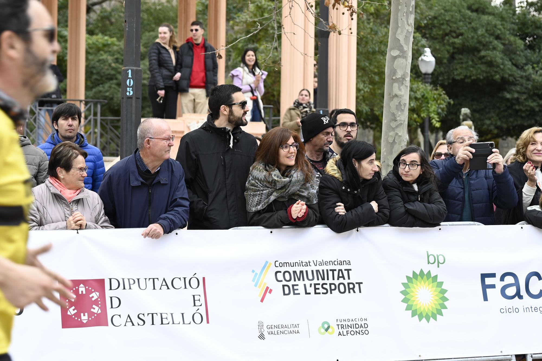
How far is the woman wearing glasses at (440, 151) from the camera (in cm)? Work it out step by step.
Opposite edges: (440, 140), (440, 159)
Physical size ≈ 23.9 cm
Size in the image = 159 - 140 = 19 px
Focal length ≈ 1340 px
Depth = focal length · physical size / size in the image = 1340 · 23.9 / 19 = 1685.6 cm
